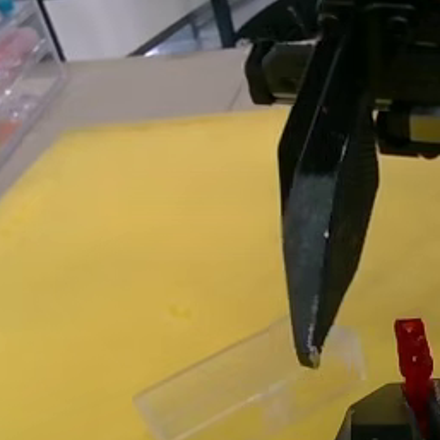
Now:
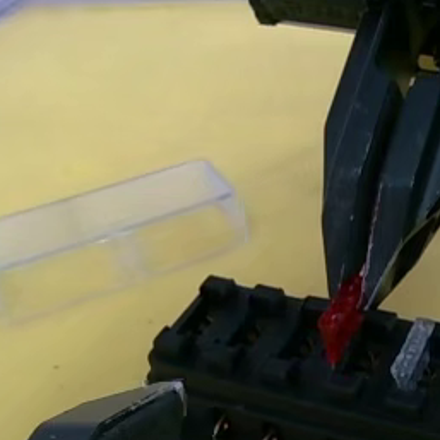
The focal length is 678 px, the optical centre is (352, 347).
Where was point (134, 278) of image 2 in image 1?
[281, 423]
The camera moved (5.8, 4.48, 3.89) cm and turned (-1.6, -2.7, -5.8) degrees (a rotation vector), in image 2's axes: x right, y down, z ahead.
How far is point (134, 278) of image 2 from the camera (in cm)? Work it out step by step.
Match in image 1: (281, 423)
Lens distortion: small
With the camera's turn undone = (281, 423) rotated by (1.6, 2.7, 5.8) degrees = (307, 398)
Shift in x = 307 - 134 = 173 px
Pixels from centre = 307 - 352 = -45 px
Depth = (focal length * move right - pixels from centre * move ahead) / shift = (678 * 5.8 - (-45) * 3.89) / 173 = (3932.4 - (-175.05)) / 173 = 4107.45 / 173 = 23.7 cm
